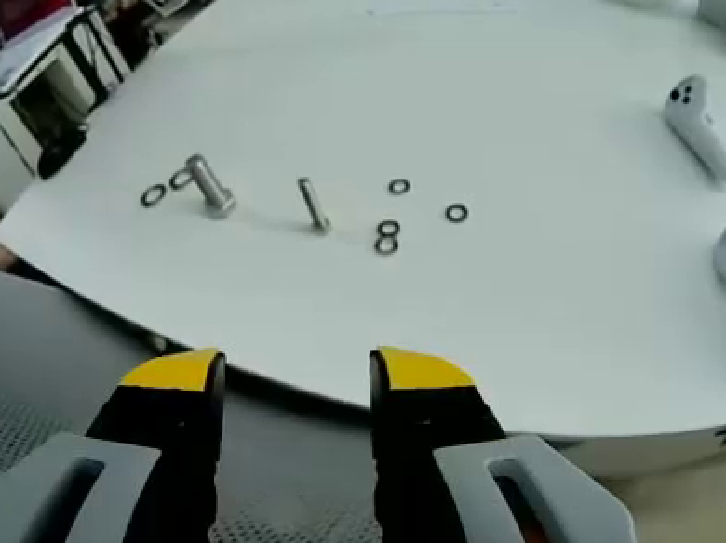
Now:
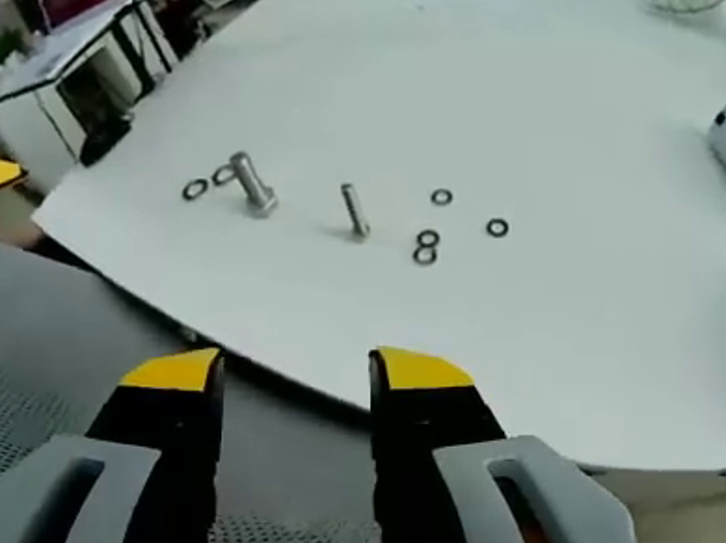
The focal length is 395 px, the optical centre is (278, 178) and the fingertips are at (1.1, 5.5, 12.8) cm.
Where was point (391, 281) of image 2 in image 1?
[354, 275]
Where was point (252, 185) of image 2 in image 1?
[209, 186]
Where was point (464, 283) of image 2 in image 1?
[427, 270]
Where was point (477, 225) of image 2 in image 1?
[436, 212]
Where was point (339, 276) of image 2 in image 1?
[300, 273]
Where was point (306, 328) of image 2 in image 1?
[271, 326]
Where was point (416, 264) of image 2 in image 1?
[377, 255]
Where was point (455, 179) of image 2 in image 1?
[413, 170]
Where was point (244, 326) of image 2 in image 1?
[210, 329]
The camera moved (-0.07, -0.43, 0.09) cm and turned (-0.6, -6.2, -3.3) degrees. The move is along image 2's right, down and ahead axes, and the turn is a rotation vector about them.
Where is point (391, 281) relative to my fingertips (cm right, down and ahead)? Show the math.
Same point in image 1: (354, 275)
Lens distortion: small
With the camera's turn undone = (354, 275) rotated by (0.6, 6.2, 3.3) degrees = (393, 279)
Parallax in x = 393 - 391 = 2 px, too small to triangulate
Depth ~ 29.1 cm
Right of the camera ~ 8.8 cm
Down from the camera ~ 8.0 cm
Offset = (right, down, depth) - fingertips = (8.8, 8.0, 29.1) - (1.1, 5.5, 12.8) = (7.7, 2.5, 16.3) cm
If I closed now, would that point be between the fingertips? no
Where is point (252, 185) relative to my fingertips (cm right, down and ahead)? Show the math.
Same point in image 1: (209, 186)
Lens distortion: small
With the camera's turn undone = (209, 186) rotated by (0.6, 6.2, 3.3) degrees = (252, 179)
Parallax in y = 179 - 185 = -6 px, too small to triangulate
Depth ~ 37.6 cm
Right of the camera = (x - centre x) * depth / focal length = (252 - 278) * 37.6 / 395 = -2.5 cm
Down from the camera = (y - centre y) * depth / focal length = (185 - 178) * 37.6 / 395 = 0.7 cm
Offset = (right, down, depth) - fingertips = (-2.5, 0.7, 37.6) - (1.1, 5.5, 12.8) = (-3.6, -4.8, 24.8) cm
If I closed now, would that point be between the fingertips? no
